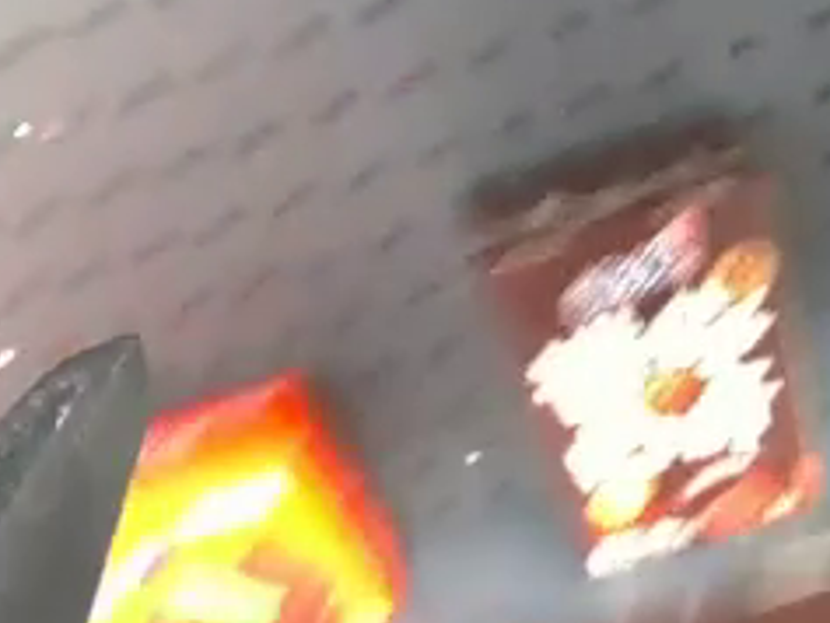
Q: width of the brown box seen at (632, 260)? In m, please. Just the number.
A: 0.088
Q: how far away is the brown box seen at (632, 260) from the camera in this shot
In m, please. Just the number.
A: 0.353
